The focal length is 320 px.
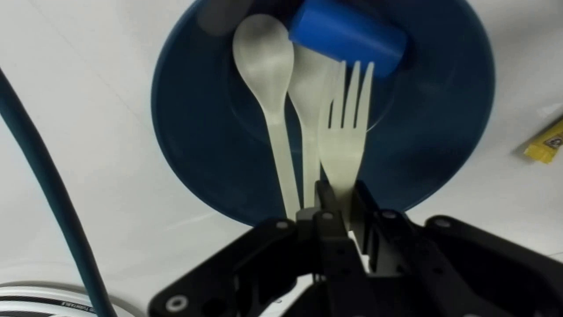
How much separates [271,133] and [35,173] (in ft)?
0.390

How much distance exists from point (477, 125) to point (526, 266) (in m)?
0.095

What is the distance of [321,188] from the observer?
0.155m

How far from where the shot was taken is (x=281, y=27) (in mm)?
184

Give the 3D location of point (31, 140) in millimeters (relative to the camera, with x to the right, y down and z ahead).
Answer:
(-106, -8, 136)

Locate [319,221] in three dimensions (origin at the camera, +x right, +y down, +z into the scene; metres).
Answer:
(0.014, 0.023, 0.121)

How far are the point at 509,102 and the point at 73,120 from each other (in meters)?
0.318

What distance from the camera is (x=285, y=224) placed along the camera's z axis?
0.385ft

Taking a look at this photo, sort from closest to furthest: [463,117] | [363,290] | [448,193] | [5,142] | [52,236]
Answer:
[363,290]
[463,117]
[5,142]
[448,193]
[52,236]

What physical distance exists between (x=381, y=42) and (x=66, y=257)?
40.5 centimetres

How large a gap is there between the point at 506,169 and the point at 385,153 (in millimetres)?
130

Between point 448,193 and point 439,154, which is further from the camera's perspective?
point 448,193

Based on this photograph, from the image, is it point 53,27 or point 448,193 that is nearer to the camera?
point 53,27

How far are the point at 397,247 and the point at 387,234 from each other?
1.1 centimetres

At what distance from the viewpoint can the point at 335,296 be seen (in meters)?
0.076

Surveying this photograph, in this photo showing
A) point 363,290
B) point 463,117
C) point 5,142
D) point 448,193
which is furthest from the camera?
point 448,193

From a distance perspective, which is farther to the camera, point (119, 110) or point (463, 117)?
point (119, 110)

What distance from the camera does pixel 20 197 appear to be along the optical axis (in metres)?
0.303

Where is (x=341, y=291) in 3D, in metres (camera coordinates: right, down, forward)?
(0.014, 0.032, 0.079)

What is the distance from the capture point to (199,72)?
181 mm

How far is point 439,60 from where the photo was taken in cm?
17.3

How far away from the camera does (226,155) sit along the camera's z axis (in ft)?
0.699

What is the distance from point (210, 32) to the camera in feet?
0.552
